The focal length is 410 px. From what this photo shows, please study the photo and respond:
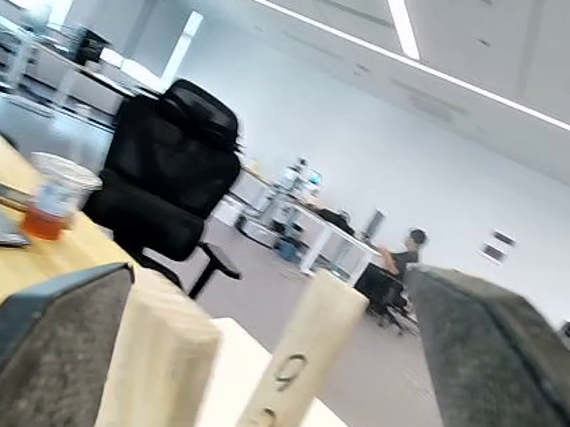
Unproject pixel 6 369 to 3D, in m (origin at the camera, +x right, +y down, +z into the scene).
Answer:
(-0.037, 0.021, 0.051)

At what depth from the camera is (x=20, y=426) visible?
0.05m

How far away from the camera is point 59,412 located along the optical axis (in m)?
0.06

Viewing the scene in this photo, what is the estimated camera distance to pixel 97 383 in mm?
76

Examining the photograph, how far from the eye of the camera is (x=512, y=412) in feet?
0.20

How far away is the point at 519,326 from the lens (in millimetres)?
64

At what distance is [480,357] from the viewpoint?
0.221 ft

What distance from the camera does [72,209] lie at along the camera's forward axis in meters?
0.64

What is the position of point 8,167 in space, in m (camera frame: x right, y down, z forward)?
(-0.559, -0.093, 0.799)

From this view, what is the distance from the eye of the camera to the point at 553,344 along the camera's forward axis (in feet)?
0.20

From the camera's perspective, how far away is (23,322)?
0.06 m

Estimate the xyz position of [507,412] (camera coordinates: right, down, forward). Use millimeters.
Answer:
(33, 29, 61)
